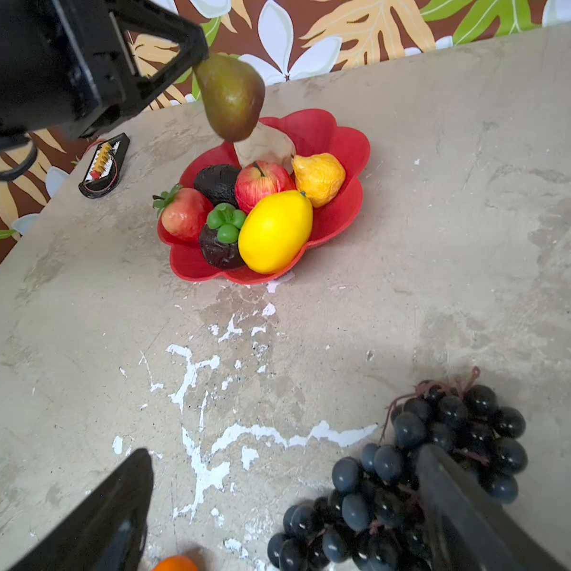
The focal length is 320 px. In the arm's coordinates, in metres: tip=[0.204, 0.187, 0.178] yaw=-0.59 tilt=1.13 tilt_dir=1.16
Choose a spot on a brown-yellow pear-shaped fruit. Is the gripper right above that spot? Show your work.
Brown-yellow pear-shaped fruit: at (231, 82)
Spot straight below the gripper: (352, 499)
Gap right in the image ≈ -0.031 m
Gap up in the image ≈ 0.227 m
Image right, in the arm's axes = (cos(yaw), sin(yaw)) = (cos(-0.59), sin(-0.59)) = (0.831, -0.556)
Image up, in the arm's axes = (-sin(yaw), cos(yaw)) = (0.556, 0.831)
Move = gap right × image right + gap up × image up = -0.031 × (0.831, -0.556) + 0.227 × (0.556, 0.831) = (0.100, 0.206) m
Goal = tip + move = (0.204, 0.187) + (0.100, 0.206) = (0.304, 0.393) m
Distance to move = √(0.100² + 0.206²) = 0.229 m
Lined up (within 0.02 m)? 0.229 ≥ 0.02, so no
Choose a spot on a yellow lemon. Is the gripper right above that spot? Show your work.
Yellow lemon: at (275, 231)
Spot straight below the gripper: (352, 499)
Gap right in the image ≈ -0.037 m
Gap up in the image ≈ 0.190 m
Image right, in the arm's axes = (cos(yaw), sin(yaw)) = (cos(-0.59), sin(-0.59)) = (0.831, -0.556)
Image up, in the arm's axes = (-sin(yaw), cos(yaw)) = (0.556, 0.831)
Move = gap right × image right + gap up × image up = -0.037 × (0.831, -0.556) + 0.190 × (0.556, 0.831) = (0.075, 0.178) m
Goal = tip + move = (0.204, 0.187) + (0.075, 0.178) = (0.279, 0.365) m
Distance to move = √(0.075² + 0.178²) = 0.193 m
Lined up (within 0.02 m)? 0.193 ≥ 0.02, so no
